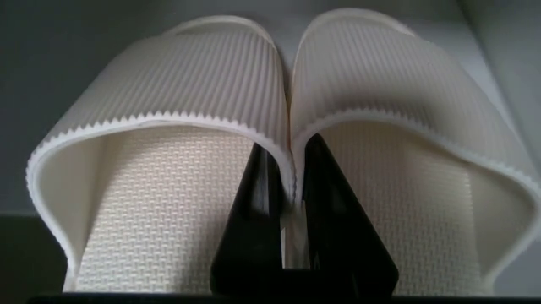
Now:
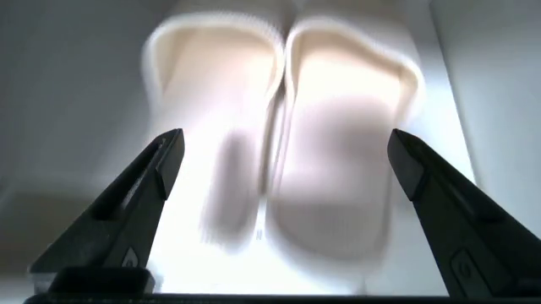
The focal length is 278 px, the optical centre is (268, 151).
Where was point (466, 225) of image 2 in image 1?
on the gripper
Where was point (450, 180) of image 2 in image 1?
on the gripper
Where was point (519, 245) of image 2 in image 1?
on the gripper
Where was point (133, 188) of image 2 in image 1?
on the gripper
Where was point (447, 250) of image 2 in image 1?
on the gripper
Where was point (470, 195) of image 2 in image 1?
on the gripper
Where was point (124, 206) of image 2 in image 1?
on the gripper
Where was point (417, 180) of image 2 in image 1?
on the gripper
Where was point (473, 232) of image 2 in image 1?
on the gripper
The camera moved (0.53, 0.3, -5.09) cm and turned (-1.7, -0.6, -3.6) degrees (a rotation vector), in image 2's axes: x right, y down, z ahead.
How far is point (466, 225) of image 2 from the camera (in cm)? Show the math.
Match in image 1: it moves with the camera, so can't triangulate
Estimated depth ~ 7.8 cm
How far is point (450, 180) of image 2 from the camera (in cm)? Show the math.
Match in image 1: it moves with the camera, so can't triangulate
Estimated depth ~ 8.9 cm
